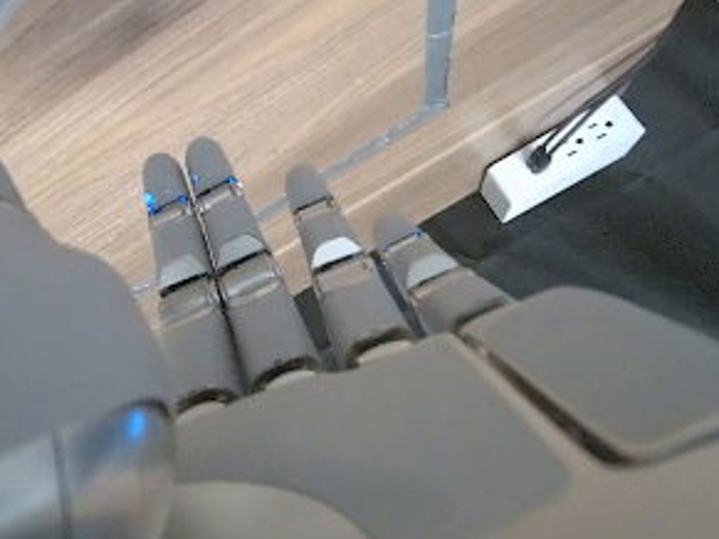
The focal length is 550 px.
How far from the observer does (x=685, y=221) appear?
2.124ft

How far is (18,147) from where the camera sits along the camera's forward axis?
8.56 inches

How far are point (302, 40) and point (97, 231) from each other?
16.2cm

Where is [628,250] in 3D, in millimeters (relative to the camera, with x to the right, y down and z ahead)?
(260, -20, 653)

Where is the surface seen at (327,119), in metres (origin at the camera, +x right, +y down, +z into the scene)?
(-0.023, -0.088, 0.354)

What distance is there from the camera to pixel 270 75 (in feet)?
0.917

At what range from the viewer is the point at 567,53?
0.466 m

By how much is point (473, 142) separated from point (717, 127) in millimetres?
273

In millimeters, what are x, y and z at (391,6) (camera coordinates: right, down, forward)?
(14, -124, 289)

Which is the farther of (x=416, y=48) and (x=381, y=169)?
(x=381, y=169)

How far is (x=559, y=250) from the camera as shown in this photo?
2.169ft

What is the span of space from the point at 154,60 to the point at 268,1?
5.5cm

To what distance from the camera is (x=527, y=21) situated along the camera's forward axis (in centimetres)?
38.5

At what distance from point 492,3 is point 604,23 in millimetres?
154

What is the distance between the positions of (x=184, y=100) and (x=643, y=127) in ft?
1.793

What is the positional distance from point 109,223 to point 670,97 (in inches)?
23.13

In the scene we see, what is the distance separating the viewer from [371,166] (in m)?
0.458

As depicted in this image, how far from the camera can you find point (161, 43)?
0.712 ft

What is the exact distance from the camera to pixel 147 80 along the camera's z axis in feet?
0.757
